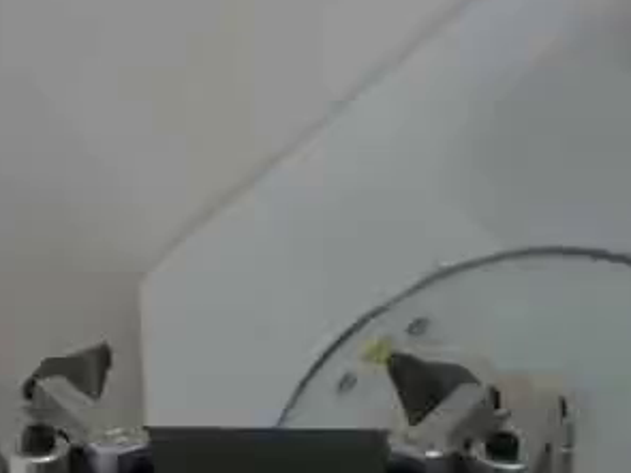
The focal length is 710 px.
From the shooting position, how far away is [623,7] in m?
0.530

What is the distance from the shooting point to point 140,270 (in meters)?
0.744

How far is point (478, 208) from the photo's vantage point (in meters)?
0.488

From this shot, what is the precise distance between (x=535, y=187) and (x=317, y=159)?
0.245 metres

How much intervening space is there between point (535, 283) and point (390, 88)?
12.08 inches

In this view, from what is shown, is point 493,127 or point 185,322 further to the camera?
point 185,322

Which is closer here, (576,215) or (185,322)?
(576,215)

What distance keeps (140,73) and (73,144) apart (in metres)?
0.096

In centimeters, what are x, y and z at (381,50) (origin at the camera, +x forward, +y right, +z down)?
(68.5, 6.2, -18.0)

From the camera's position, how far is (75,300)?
0.745 metres

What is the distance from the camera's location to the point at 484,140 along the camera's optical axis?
53.1cm

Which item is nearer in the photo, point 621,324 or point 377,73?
point 621,324

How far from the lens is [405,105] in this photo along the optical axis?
63.1 centimetres

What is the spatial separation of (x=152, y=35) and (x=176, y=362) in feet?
0.960

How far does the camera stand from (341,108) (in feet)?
2.305

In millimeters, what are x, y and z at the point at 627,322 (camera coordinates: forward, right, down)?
(365, 147, 40)

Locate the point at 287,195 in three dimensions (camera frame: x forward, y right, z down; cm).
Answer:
(65.4, -2.7, -3.8)

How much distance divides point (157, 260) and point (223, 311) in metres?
0.179

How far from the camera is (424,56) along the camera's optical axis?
66.6 centimetres

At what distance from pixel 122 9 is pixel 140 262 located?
26.8cm

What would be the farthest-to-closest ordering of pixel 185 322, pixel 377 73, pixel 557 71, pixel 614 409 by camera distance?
pixel 377 73
pixel 185 322
pixel 557 71
pixel 614 409

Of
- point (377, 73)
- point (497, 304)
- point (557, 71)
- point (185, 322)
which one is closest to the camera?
point (497, 304)

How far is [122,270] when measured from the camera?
2.427ft
